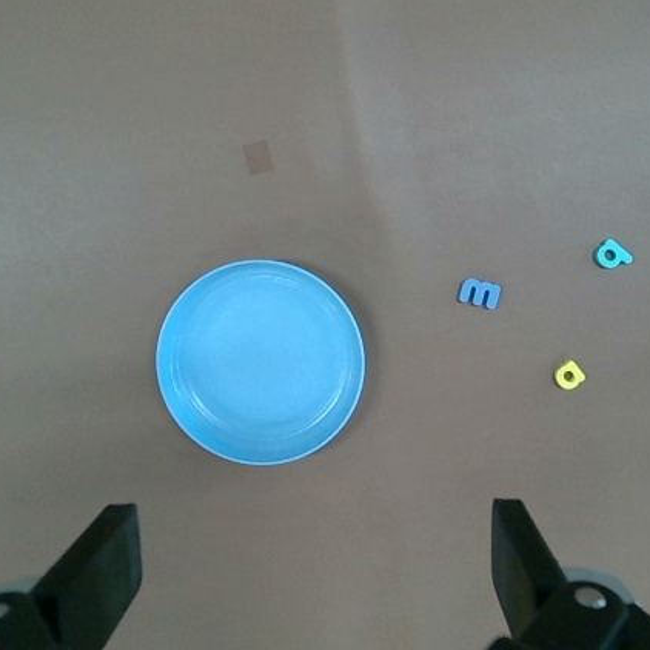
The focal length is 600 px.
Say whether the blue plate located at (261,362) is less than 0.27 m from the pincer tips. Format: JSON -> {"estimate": false}
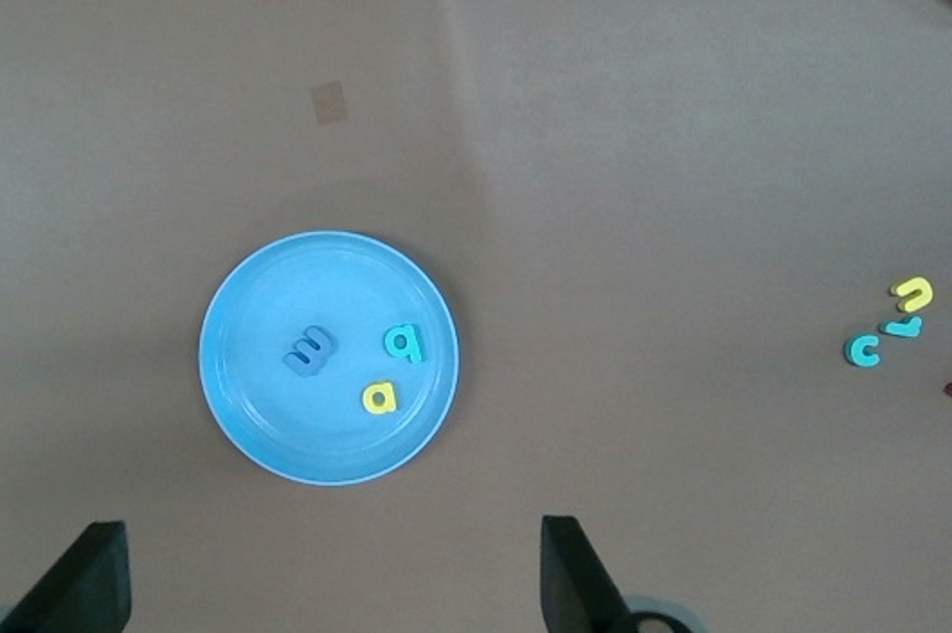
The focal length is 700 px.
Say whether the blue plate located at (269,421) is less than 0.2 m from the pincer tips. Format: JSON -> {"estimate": false}
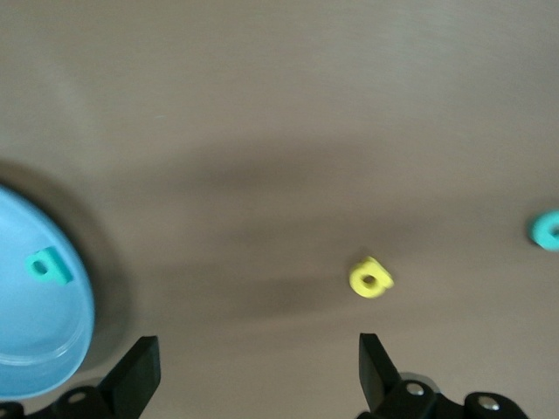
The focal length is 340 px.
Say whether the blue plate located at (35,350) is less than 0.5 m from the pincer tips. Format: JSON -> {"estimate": true}
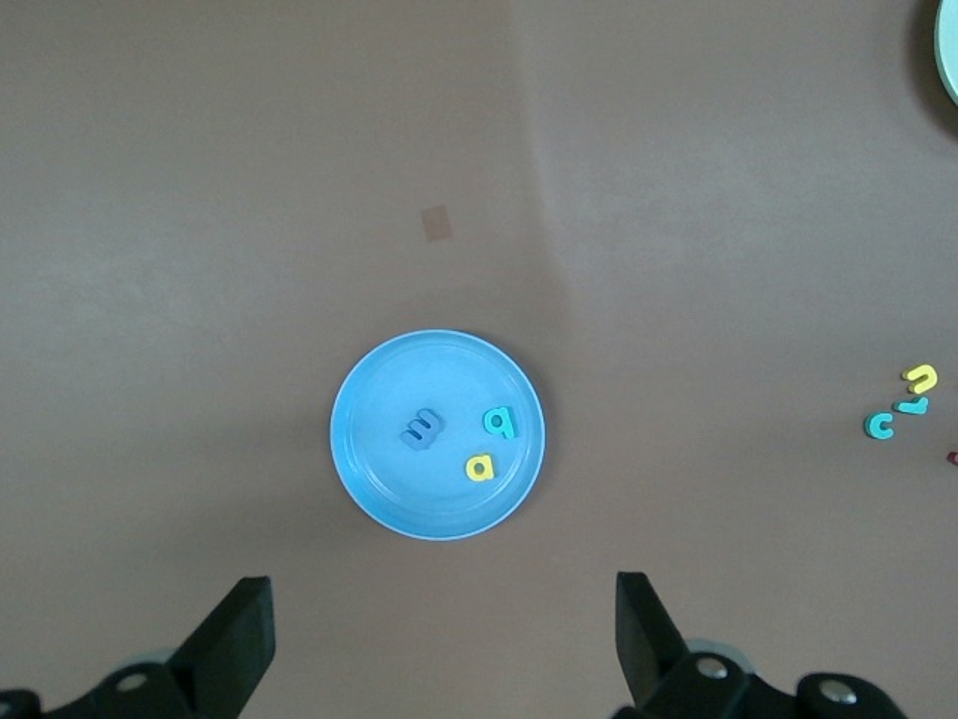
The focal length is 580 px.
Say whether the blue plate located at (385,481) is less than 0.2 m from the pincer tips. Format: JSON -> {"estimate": false}
